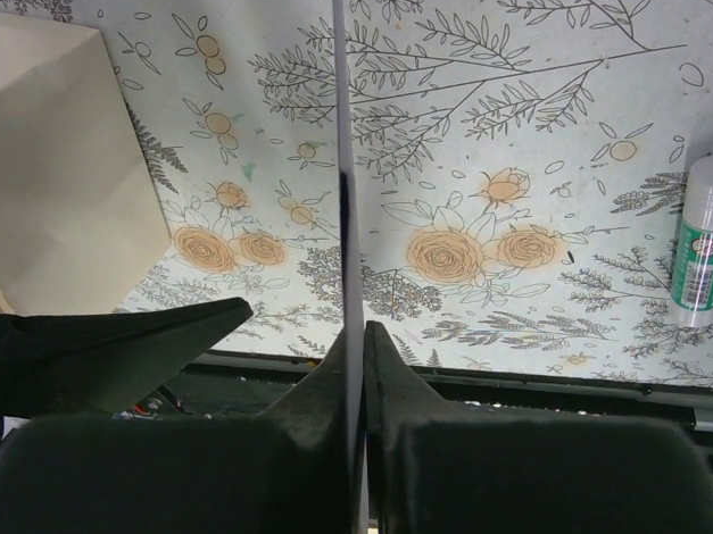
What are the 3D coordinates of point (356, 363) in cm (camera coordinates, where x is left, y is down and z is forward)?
(0.0, 2.1, 10.6)

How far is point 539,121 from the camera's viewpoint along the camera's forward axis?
0.614 ft

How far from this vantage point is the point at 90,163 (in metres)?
0.220

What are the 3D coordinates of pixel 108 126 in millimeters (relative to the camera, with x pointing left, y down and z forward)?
(112, -64, 225)

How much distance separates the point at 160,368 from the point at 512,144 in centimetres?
16.3

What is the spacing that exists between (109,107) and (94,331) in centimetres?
11.6

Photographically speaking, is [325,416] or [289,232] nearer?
[325,416]

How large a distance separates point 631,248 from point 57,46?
27.2 cm

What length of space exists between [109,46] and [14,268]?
0.102m

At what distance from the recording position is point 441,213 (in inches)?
9.19

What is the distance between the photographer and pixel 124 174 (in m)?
0.243

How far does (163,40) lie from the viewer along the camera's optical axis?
204 mm

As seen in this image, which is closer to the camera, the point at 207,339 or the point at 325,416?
the point at 325,416

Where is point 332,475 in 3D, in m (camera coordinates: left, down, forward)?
(0.002, 0.020, 0.048)

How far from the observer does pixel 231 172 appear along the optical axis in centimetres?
24.9

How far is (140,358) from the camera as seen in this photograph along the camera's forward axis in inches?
6.82

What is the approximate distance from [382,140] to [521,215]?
7.2cm

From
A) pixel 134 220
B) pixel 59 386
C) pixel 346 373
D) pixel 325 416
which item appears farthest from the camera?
pixel 134 220

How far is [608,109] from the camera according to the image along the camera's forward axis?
177 millimetres

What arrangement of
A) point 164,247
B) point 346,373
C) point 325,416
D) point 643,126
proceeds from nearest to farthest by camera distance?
point 325,416
point 346,373
point 643,126
point 164,247

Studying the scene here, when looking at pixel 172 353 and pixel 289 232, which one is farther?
pixel 289 232

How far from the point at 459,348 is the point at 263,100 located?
19.1 cm

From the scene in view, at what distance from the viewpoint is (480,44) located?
172 mm
